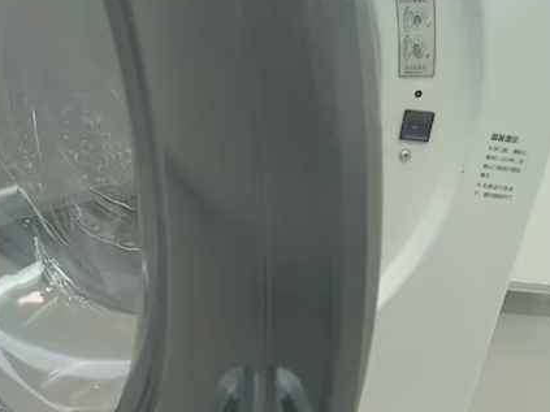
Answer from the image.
Work out how far pixel <397, 59> is from the camera's viewpoint.
460 millimeters
Is pixel <529, 329> less than 620 millimeters out from the lens? Reply YES or NO.
NO
How far from the camera would you say pixel <446, 307> is?
509 millimeters
Calculate the distance from pixel <397, 59> to pixel <446, 307>.
195 millimeters
How much distance separates the camera from pixel <458, 66>?
457 millimeters
Using depth, how far is pixel <484, 234> from pixel <429, 1>?
171 millimeters
Give me the direct distance from pixel <505, 120> to pixel <458, 66>.
49 millimeters
